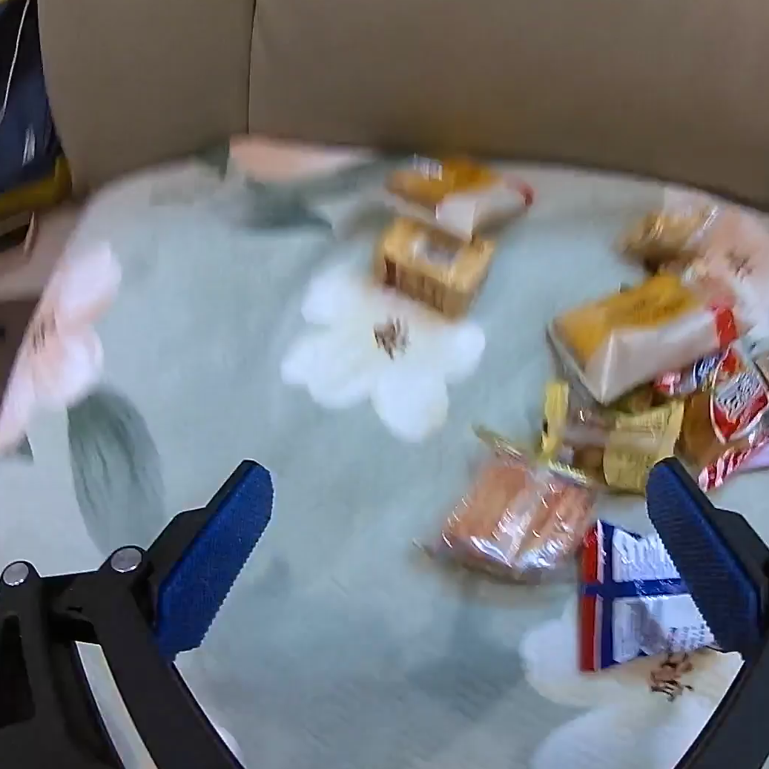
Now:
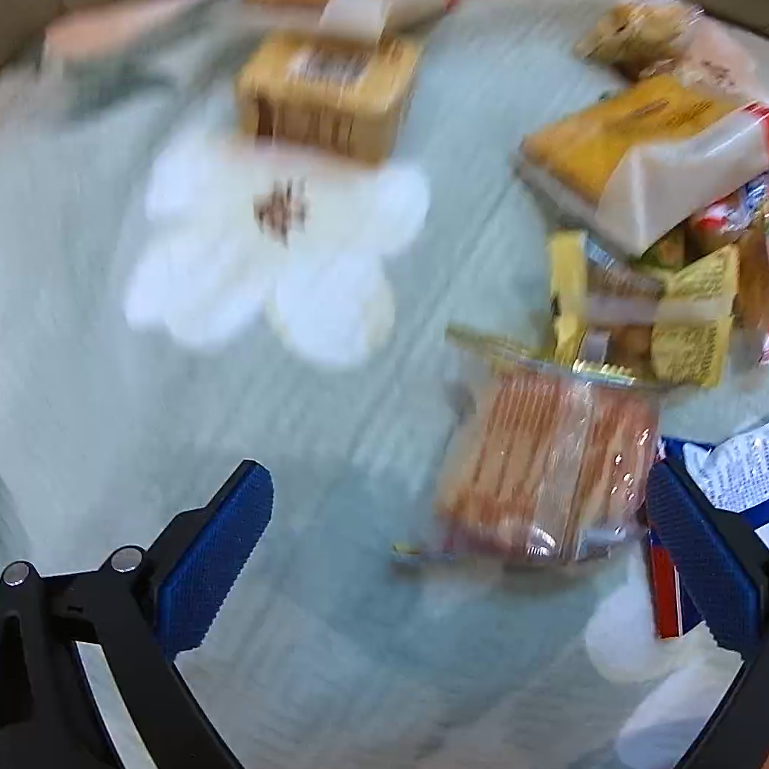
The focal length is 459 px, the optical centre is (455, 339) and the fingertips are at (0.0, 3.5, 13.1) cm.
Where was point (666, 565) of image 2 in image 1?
[593, 615]
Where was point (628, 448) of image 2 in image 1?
[568, 516]
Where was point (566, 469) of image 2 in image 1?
[522, 518]
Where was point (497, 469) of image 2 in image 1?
[481, 509]
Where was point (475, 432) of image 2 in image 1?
[475, 486]
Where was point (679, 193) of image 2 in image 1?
[637, 364]
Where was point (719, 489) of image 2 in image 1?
[635, 562]
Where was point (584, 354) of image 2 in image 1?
[558, 458]
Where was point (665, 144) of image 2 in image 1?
[635, 330]
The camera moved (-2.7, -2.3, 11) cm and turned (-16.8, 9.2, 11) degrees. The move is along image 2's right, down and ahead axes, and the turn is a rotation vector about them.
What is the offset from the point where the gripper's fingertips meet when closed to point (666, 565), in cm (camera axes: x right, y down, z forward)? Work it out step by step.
Match in image 1: (593, 615)
Lens distortion: large, but it has little effect on this depth
With the camera's turn undone = (593, 615) rotated by (16.8, -9.2, -11) degrees = (536, 430)
Disparity in y = 430 − 565 = -135 px
Pixels from centre = 430 − 339 = 91 px
Depth = (focal length × move down − pixels from centre × move ahead) / disparity = (459 × (-2.3) − 91 × 11) / (-135) = (-1055.7 − 1001) / (-135) = -2056.7 / (-135) = 15.2 cm
Right of the camera ≈ 8.3 cm
Down from the camera ≈ 8.9 cm
From the fingertips = (right, down, depth) − fingertips = (8.3, 8.9, 15.2) − (0.0, 3.5, 13.1) = (8.3, 5.4, 2.1) cm
Is that point where the fingertips would close? no
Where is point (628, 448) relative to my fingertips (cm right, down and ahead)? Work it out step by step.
Match in image 1: (568, 516)
Lens distortion: large, but it has little effect on this depth
With the camera's turn undone = (568, 516) rotated by (16.8, -9.2, -11) degrees = (504, 356)
Disparity in x = 504 − 628 = -124 px
Pixels from centre = 504 − 455 = 49 px
Depth = (focal length × move right − pixels from centre × move ahead) / disparity = (459 × (-2.7) − 49 × 11) / (-124) = (-1239.3 − 539) / (-124) = -1778.3 / (-124) = 14.3 cm
Right of the camera ≈ 5.8 cm
Down from the camera ≈ 3.7 cm
From the fingertips = (right, down, depth) − fingertips = (5.8, 3.7, 14.3) − (0.0, 3.5, 13.1) = (5.8, 0.2, 1.2) cm
Is that point where the fingertips would close? no
